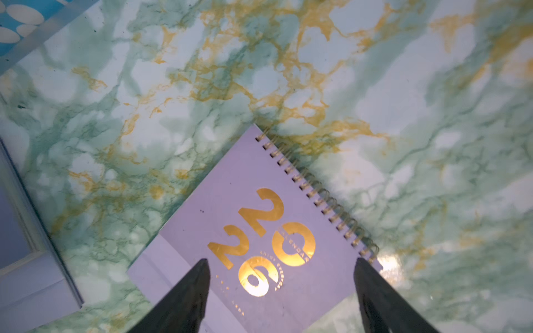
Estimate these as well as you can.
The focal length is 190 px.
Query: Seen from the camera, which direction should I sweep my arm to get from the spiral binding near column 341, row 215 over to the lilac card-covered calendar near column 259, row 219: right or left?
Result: left
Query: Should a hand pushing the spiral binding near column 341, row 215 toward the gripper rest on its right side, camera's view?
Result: yes
